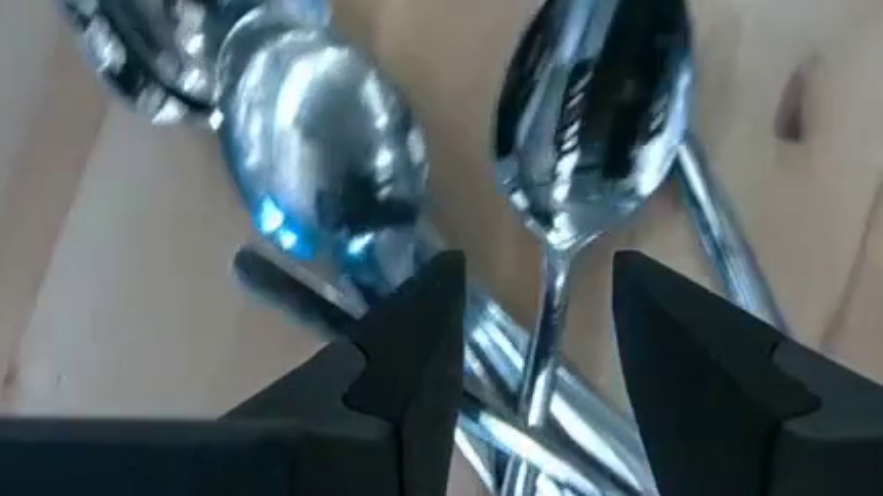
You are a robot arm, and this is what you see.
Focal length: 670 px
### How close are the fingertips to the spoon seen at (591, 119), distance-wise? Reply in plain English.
Distance is 3.2 cm.

